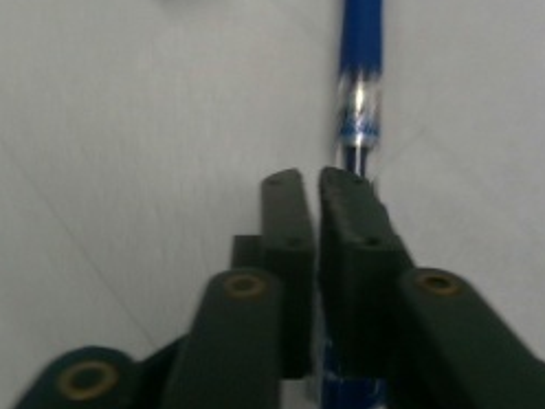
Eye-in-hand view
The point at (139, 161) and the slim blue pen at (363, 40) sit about 73 mm from each other.
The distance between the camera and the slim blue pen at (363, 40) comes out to 132 mm.
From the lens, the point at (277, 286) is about 71 mm away.
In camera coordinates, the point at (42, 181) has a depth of 140 mm.
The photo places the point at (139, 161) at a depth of 138 mm.
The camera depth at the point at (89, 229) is 136 mm.
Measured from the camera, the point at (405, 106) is 133 mm away.
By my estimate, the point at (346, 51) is 134 mm from the camera.
